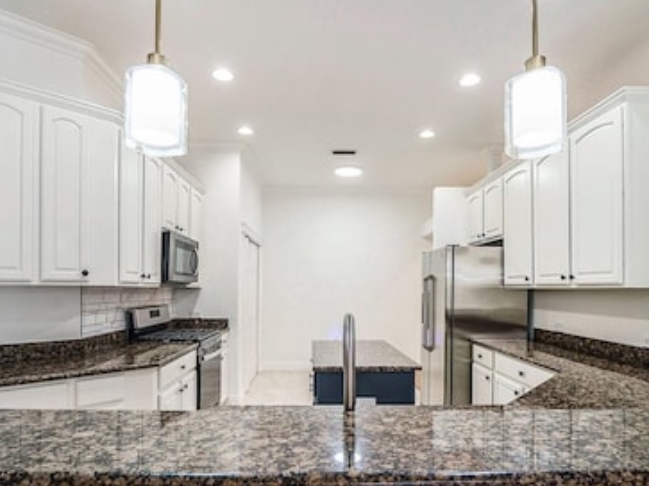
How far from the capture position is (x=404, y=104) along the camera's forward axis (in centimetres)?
355

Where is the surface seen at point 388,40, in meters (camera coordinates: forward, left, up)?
(2.67, -0.40, 1.16)

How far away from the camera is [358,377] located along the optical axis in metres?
2.49

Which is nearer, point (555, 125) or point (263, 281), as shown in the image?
point (555, 125)

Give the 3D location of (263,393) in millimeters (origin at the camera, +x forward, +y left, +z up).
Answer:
(5128, 690, -1811)

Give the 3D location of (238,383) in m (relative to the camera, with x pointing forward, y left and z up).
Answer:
(4.62, 0.88, -1.51)

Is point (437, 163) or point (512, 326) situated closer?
point (512, 326)

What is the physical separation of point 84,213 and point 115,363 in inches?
33.7

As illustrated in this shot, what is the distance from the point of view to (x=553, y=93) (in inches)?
49.5

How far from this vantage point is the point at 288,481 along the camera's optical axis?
638 millimetres

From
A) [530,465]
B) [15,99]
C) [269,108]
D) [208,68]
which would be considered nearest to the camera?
[530,465]

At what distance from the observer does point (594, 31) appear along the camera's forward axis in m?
2.49

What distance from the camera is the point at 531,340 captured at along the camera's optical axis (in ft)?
10.9

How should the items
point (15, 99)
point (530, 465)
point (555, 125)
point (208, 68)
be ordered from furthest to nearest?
point (208, 68)
point (15, 99)
point (555, 125)
point (530, 465)

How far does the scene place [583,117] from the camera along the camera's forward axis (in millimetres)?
2502

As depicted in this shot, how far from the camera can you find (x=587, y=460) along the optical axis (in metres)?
0.64

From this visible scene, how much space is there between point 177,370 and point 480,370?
7.24 feet

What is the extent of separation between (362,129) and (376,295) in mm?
2962

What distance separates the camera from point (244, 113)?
3.85 meters

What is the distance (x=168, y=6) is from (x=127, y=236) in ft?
4.30

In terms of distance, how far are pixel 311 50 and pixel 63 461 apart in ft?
8.60

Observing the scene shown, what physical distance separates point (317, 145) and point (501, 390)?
298 centimetres

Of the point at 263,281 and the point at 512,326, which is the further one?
the point at 263,281
